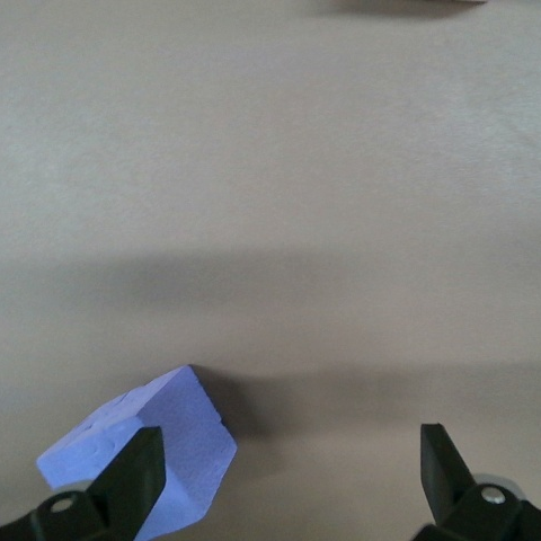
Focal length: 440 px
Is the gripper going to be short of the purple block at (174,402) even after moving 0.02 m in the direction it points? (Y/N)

Y

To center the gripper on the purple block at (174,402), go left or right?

left

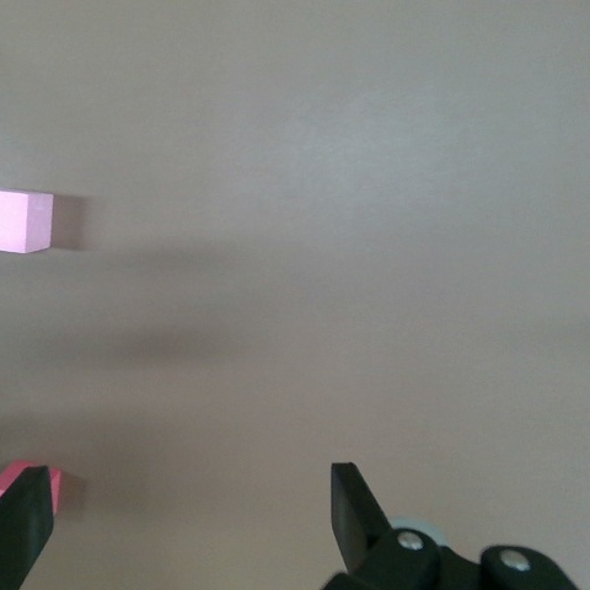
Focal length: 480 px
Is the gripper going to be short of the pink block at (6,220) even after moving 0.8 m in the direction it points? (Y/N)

N

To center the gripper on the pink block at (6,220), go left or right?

left

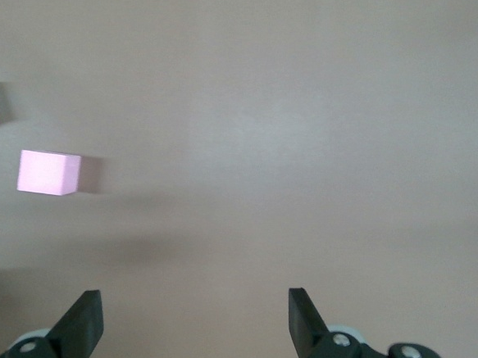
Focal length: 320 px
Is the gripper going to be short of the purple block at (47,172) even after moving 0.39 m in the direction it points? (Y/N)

N

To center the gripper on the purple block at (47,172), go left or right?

left

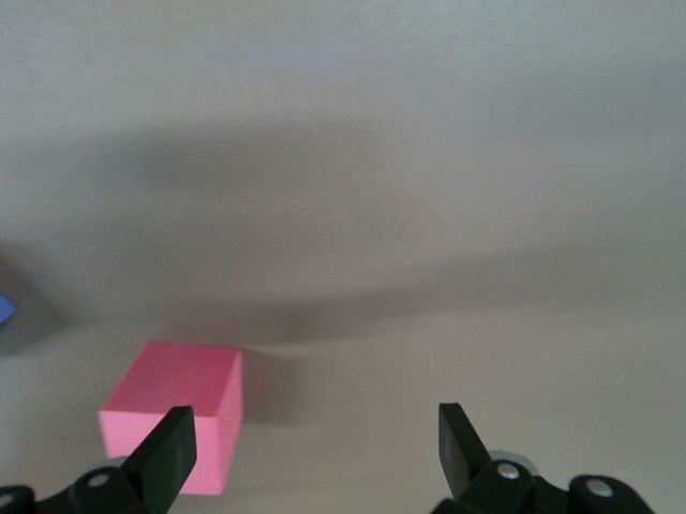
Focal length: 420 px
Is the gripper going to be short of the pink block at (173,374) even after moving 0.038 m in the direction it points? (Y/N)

Y

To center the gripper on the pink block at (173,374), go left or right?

left

